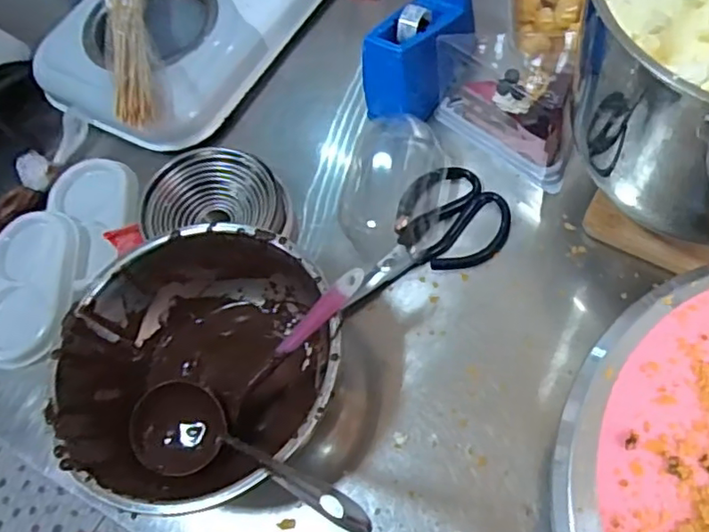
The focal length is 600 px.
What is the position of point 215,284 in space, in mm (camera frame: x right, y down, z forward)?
(-113, 17, 551)

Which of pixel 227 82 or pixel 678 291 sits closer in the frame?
pixel 678 291

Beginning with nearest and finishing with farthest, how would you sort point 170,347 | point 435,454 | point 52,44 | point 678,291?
point 678,291, point 435,454, point 170,347, point 52,44

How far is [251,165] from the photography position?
21.88 inches

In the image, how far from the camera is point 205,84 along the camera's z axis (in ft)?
2.077

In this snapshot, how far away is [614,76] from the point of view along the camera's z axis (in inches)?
14.49

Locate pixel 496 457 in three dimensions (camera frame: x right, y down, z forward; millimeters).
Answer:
(112, 147, 445)

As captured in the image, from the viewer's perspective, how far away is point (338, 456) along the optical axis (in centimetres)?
56.0

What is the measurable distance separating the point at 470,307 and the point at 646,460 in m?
0.222

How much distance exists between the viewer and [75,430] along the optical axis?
1.562 ft

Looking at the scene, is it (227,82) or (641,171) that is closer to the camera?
(641,171)

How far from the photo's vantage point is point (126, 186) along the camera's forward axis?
2.115 ft

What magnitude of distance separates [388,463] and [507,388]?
11.1 cm

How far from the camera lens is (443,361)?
1.622 ft

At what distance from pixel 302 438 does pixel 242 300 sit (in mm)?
174

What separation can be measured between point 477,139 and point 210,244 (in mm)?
266

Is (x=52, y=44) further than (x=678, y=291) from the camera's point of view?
Yes

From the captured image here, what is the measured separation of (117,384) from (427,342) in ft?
0.814

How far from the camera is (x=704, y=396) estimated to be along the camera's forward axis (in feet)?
1.016

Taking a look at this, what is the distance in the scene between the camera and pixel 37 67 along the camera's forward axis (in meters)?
0.686

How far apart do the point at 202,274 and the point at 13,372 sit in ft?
0.580

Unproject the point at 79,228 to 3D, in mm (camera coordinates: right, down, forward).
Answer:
(-250, -34, 624)

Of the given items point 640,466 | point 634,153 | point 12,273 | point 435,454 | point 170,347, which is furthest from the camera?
point 12,273
